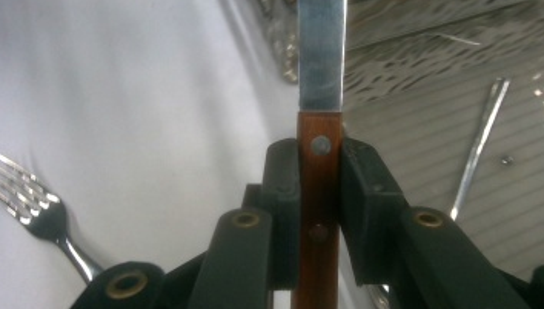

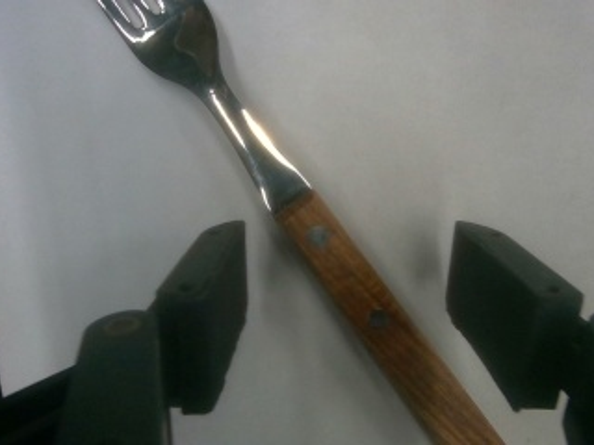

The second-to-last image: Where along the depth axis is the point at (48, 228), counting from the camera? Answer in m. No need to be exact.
about 0.21 m

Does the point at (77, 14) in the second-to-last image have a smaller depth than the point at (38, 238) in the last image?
no

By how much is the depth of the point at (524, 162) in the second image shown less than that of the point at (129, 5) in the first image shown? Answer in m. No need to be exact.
0.15 m

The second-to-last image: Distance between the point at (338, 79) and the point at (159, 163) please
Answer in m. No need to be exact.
about 0.17 m

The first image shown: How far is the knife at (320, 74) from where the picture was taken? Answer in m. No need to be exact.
about 0.09 m

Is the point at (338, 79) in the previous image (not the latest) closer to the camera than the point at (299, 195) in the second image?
yes

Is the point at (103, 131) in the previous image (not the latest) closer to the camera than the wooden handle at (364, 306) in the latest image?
no

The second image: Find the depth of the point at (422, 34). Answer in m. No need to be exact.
about 0.11 m

